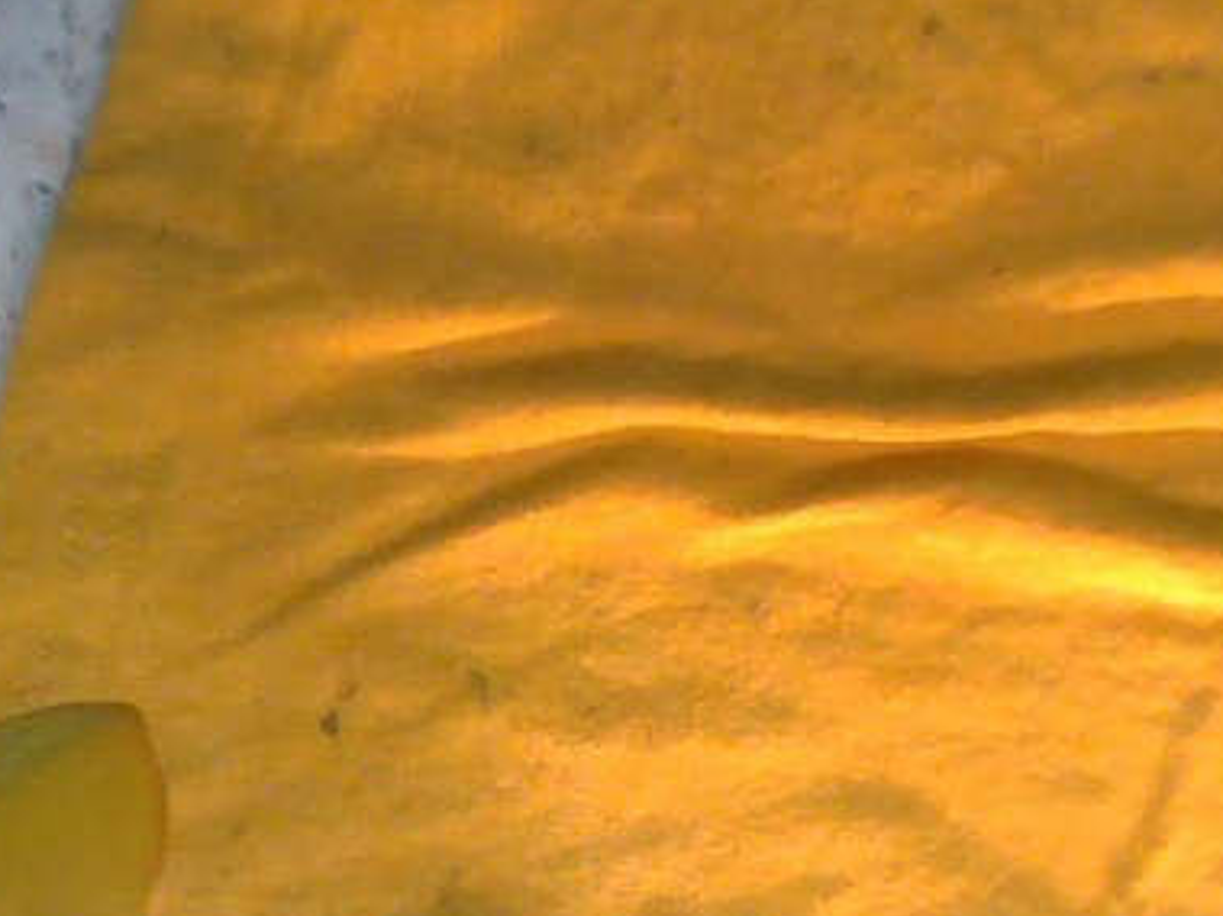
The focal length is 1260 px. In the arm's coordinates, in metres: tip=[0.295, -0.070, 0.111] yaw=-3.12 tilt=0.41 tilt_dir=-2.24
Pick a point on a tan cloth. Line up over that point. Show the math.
Tan cloth: at (901, 220)
Where the gripper would land: (548, 445)
Error right in the picture ≈ 0.055 m
Error up in the picture ≈ 0.032 m
Picture right, in the arm's axes = (cos(yaw), sin(yaw)) = (cos(-3.12), sin(-3.12)) = (-1.000, -0.022)
Picture up, in the arm's axes = (-sin(yaw), cos(yaw)) = (0.022, -1.000)
Move = error right · picture right + error up · picture up = 0.055 · (-1.000, -0.022) + 0.032 · (0.022, -1.000) = (-0.054, -0.033) m
Goal = tip + move = (0.295, -0.070) + (-0.054, -0.033) = (0.241, -0.103) m
Length of the move = √((-0.054)² + (-0.033)²) = 0.063 m
Lined up to begin with (within 0.02 m)? 0.063 ≥ 0.02, so no
